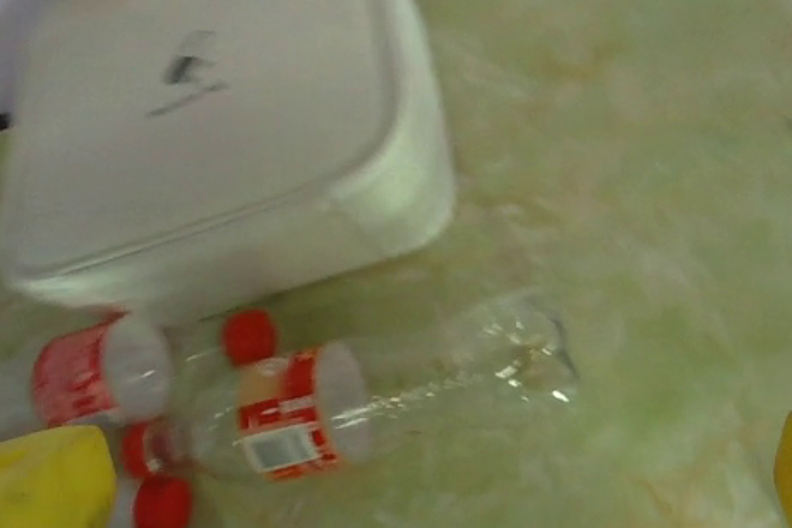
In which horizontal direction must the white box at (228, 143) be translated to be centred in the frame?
Right.
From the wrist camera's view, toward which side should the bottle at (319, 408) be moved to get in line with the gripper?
Right.
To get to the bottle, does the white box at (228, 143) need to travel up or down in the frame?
Down.
